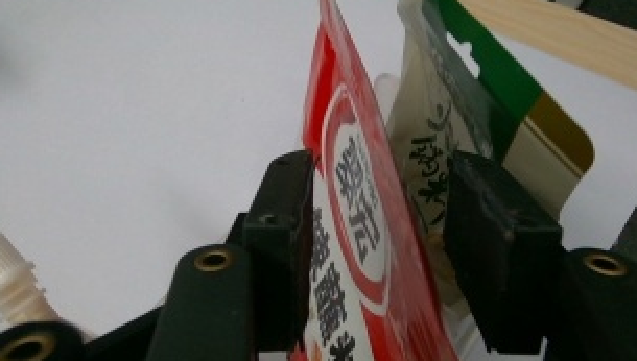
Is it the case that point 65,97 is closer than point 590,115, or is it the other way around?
point 590,115

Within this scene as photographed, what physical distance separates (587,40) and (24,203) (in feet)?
1.674

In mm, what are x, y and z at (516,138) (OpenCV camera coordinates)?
(70, -15, 156)

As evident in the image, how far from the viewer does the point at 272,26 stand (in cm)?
44.2

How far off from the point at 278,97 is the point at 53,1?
12.96 inches

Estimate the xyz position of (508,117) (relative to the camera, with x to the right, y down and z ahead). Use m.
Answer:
(0.067, -0.022, 0.156)

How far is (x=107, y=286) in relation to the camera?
0.325 m

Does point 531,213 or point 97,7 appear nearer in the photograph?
point 531,213

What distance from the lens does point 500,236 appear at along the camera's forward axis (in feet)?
0.239

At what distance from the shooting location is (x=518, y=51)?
38.3cm

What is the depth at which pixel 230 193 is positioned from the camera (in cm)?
35.0

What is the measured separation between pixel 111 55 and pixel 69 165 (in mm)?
131

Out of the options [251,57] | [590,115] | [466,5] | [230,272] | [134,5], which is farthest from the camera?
[134,5]

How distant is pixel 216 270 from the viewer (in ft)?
0.222

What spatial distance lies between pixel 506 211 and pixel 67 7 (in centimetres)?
57.3

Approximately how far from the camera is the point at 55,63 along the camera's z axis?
0.460m

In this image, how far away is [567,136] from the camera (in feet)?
0.468
